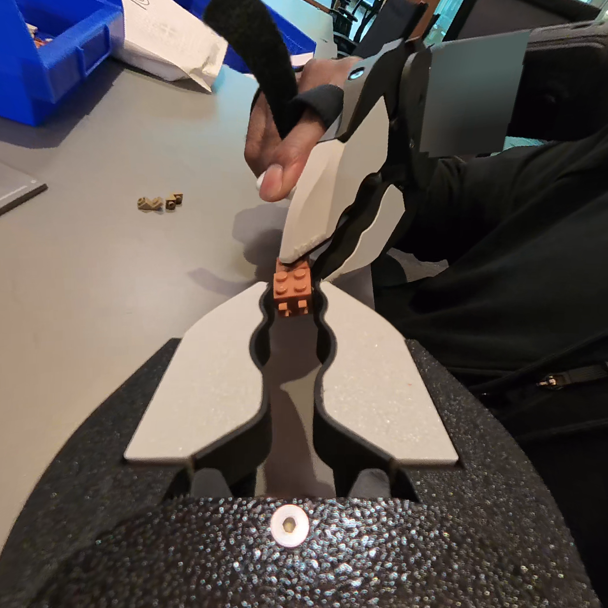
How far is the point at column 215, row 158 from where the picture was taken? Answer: 32.5 cm.
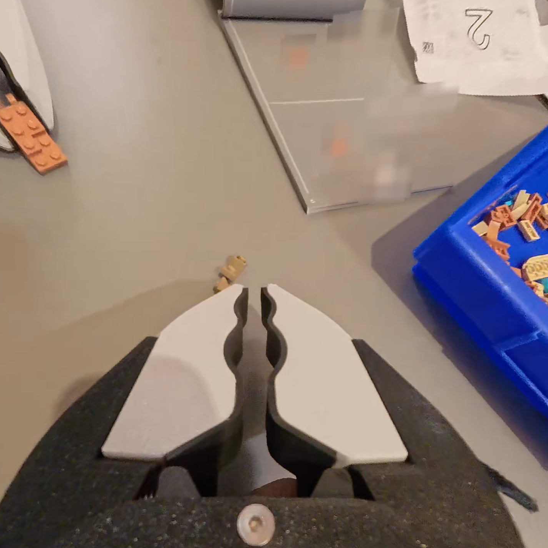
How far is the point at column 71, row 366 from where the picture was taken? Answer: 13.3 cm.
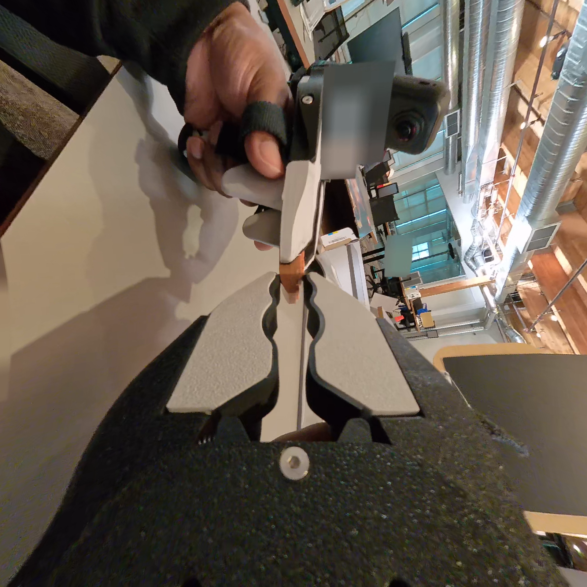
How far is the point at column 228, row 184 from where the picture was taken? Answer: 14.8 cm.
